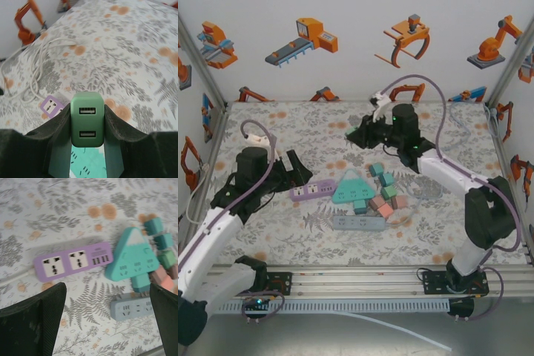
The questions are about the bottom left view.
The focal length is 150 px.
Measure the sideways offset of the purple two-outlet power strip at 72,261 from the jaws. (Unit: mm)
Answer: 69 to the left
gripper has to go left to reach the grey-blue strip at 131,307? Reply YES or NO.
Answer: NO
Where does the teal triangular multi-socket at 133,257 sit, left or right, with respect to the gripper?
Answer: right
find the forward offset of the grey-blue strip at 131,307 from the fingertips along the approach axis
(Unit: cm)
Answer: 6.9
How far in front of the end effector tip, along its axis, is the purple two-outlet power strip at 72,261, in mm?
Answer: 110
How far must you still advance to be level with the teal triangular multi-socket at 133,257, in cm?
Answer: 15.8
